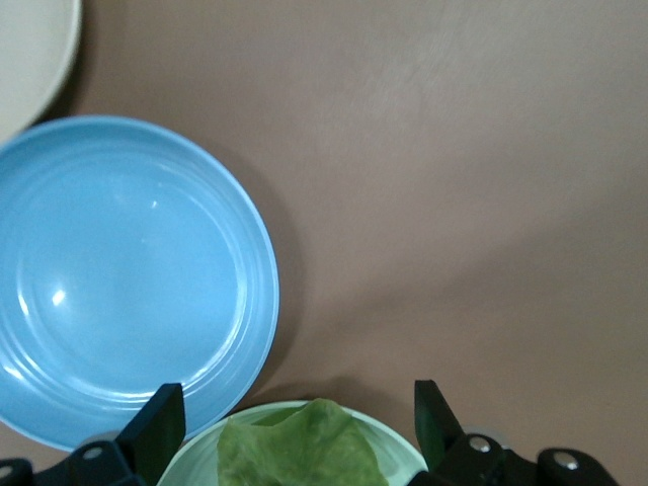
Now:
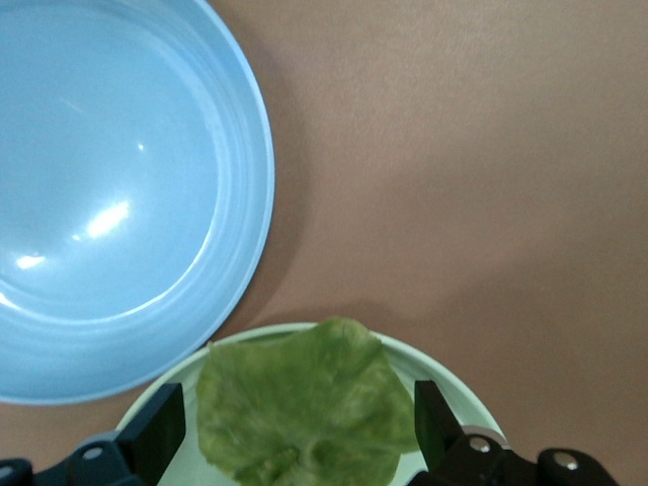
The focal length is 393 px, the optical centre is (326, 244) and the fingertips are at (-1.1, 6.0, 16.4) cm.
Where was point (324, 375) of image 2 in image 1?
[310, 440]
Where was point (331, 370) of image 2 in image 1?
[315, 436]
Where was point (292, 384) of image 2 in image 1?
[287, 451]
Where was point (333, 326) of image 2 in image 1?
[317, 405]
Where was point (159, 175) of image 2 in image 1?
[193, 286]
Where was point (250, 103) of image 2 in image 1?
[259, 235]
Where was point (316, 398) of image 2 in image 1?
[304, 456]
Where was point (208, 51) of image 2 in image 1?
[229, 201]
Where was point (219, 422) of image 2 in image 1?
[233, 470]
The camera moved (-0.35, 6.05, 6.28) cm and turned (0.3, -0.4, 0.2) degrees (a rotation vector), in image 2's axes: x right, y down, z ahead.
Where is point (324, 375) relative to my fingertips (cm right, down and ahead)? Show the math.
Match in image 1: (310, 440)
Lens distortion: small
Without the rotation = (310, 440) rotated by (-0.3, 0.4, -0.2) degrees = (313, 443)
Parallax in y = 443 - 375 = 68 px
Pixels from centre = 443 - 244 = 199 px
Depth = (focal length * move down - pixels from centre * move ahead) / parallax = (393 * 6.05 - 199 * 6.28) / 68 = (2377.65 - 1249.72) / 68 = 1127.93 / 68 = 16.6 cm
Right of the camera = (x - centre x) * depth / focal length = (324 - 326) * 16.6 / 393 = -0.1 cm
Down from the camera = (y - centre y) * depth / focal length = (375 - 244) * 16.6 / 393 = 5.5 cm
Offset = (right, down, depth) - fingertips = (-0.1, 5.5, 16.6) - (-1.1, 6.0, 16.4) = (1.0, -0.5, 0.2) cm
If I closed now, would that point be between the fingertips? yes
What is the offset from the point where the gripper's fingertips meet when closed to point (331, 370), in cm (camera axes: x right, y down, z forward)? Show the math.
Match in image 1: (315, 436)
Lens distortion: small
Without the rotation = (315, 436) rotated by (-0.3, 0.4, -0.2) degrees = (318, 439)
Parallax in y = 439 - 370 = 69 px
Pixels from centre = 439 - 244 = 195 px
Depth = (focal length * move down - pixels from centre * move ahead) / parallax = (393 * 6.05 - 195 * 6.28) / 69 = (2377.65 - 1224.6) / 69 = 1153.05 / 69 = 16.7 cm
Right of the camera = (x - centre x) * depth / focal length = (331 - 326) * 16.7 / 393 = 0.2 cm
Down from the camera = (y - centre y) * depth / focal length = (370 - 244) * 16.7 / 393 = 5.4 cm
Offset = (right, down, depth) - fingertips = (0.2, 5.4, 16.7) - (-1.1, 6.0, 16.4) = (1.3, -0.6, 0.3) cm
If I closed now, would that point be between the fingertips? yes
